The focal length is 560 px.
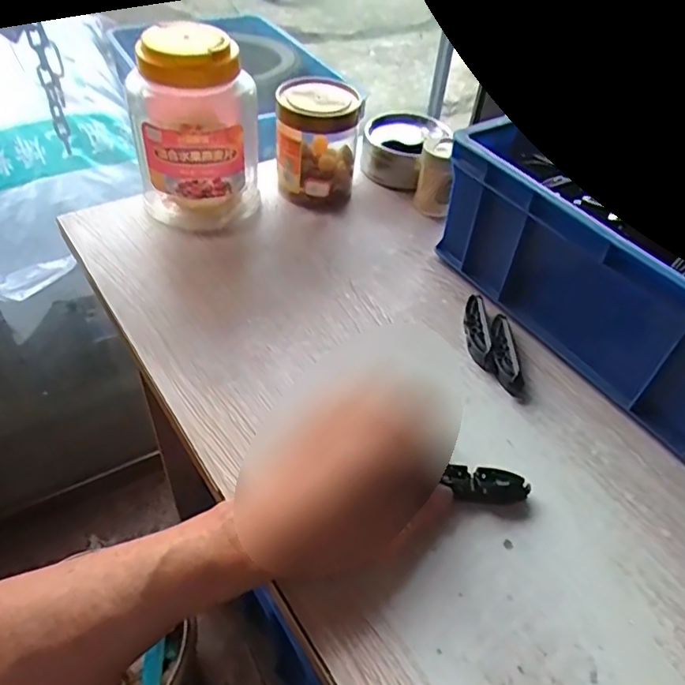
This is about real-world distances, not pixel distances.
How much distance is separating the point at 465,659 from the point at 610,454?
191mm

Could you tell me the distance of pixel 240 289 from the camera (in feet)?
1.703

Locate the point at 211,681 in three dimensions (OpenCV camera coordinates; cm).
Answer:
(-22.7, 58.9, 98.0)

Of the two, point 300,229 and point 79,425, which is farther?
point 79,425

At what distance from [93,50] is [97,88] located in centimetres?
10.6

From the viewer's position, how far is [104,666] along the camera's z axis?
0.958 ft

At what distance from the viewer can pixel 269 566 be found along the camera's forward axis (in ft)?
1.018

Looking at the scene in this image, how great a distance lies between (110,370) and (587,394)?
94.9 cm

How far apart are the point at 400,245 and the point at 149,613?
412 mm

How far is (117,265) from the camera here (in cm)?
51.3

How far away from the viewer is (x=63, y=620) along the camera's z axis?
28.7 centimetres

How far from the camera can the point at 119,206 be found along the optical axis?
0.586 meters

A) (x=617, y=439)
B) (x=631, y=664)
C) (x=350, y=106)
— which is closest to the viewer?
(x=631, y=664)

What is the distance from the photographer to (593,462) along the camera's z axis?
0.417m

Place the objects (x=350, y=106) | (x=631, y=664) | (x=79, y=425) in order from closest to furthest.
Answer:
(x=631, y=664) < (x=350, y=106) < (x=79, y=425)

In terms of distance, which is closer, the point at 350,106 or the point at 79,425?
the point at 350,106

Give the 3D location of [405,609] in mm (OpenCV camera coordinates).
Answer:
(37, 159, 336)

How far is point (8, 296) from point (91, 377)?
0.861ft

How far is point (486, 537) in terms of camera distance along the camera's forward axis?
36.9 cm

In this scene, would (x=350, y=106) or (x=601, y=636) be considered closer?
(x=601, y=636)

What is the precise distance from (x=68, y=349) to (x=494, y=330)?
2.673 ft

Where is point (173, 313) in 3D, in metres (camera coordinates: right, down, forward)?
(-0.150, -0.026, 0.500)

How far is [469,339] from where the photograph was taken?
1.591ft
